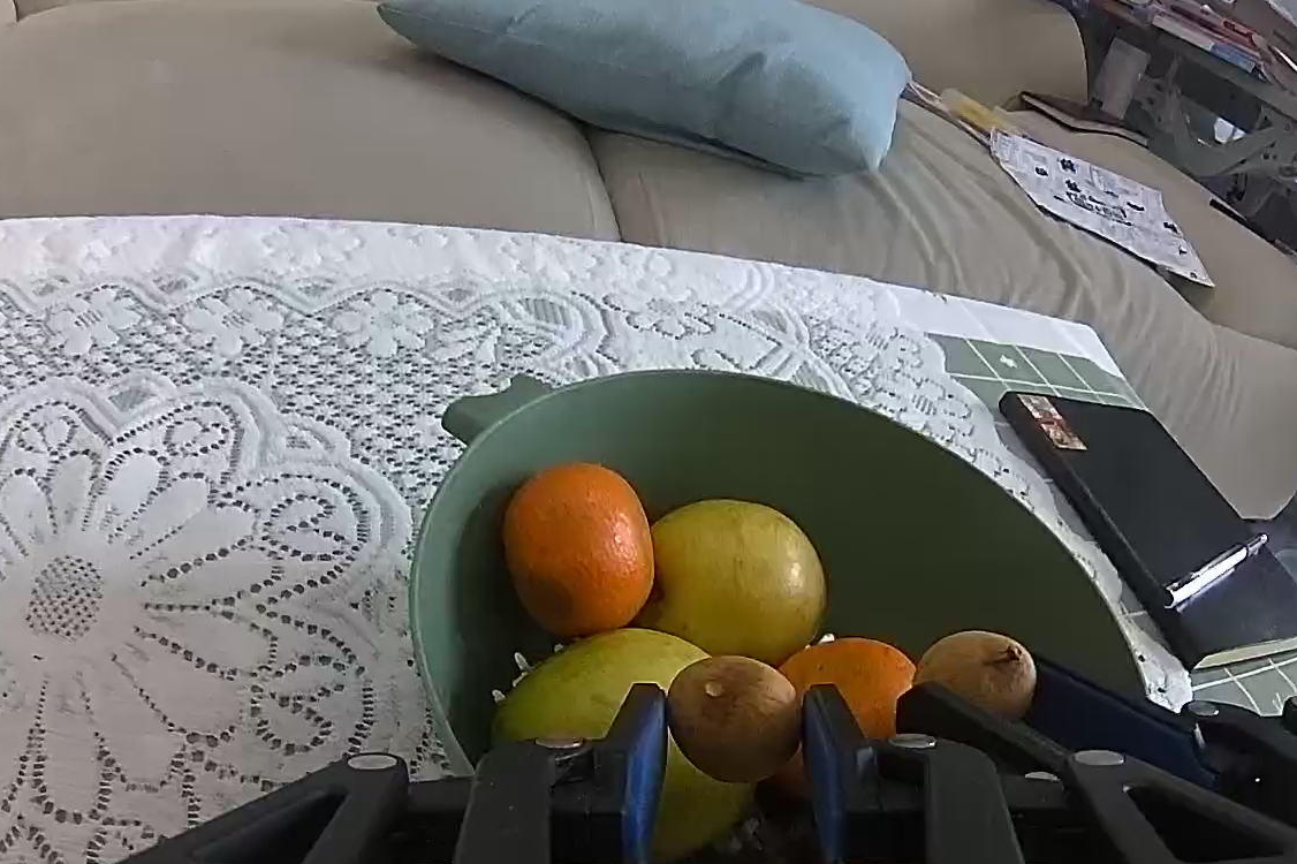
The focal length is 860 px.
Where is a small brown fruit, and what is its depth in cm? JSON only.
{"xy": [737, 719], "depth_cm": 14.5}
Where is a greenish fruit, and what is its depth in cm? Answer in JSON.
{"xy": [591, 690], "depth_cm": 19.7}
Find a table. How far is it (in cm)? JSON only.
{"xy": [1040, 362], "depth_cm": 59.0}
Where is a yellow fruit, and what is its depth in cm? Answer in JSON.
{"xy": [737, 581], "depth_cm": 24.2}
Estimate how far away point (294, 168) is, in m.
0.475
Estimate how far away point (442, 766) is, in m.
0.228
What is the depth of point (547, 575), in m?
0.215
